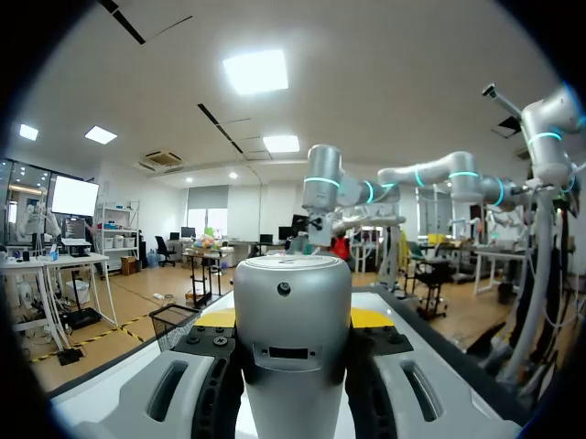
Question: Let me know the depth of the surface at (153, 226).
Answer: The surface at (153, 226) lies at roughly 423.6 centimeters from the camera.

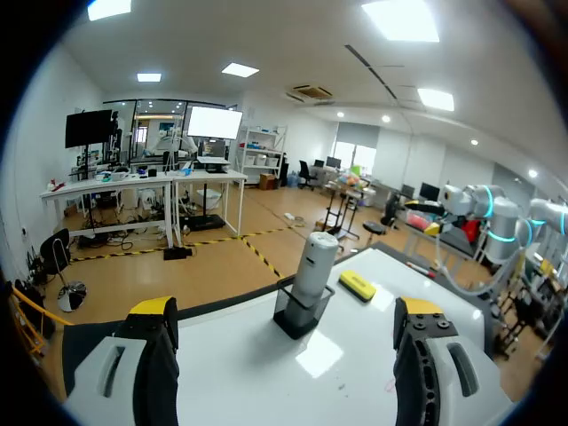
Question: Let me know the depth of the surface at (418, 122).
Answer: The surface at (418, 122) lies at roughly 302.1 centimeters from the camera.

